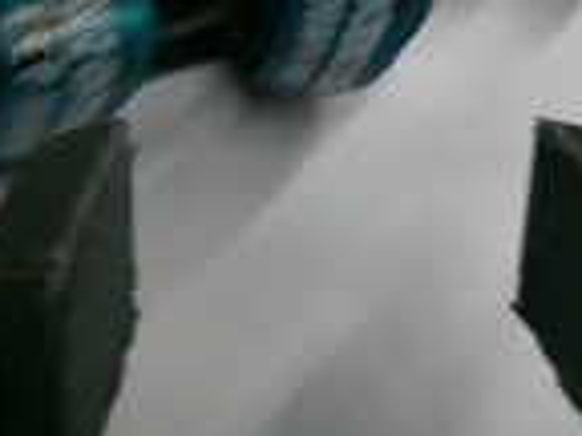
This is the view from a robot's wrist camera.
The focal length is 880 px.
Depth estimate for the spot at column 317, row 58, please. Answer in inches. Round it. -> 6 inches
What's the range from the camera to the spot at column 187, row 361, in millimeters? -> 151 millimeters
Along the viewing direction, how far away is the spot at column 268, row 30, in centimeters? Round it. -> 14 centimeters
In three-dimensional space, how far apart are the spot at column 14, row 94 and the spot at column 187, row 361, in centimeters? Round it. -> 5 centimeters
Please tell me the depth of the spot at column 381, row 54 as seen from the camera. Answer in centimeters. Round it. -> 15 centimeters
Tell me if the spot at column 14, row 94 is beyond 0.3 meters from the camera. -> No
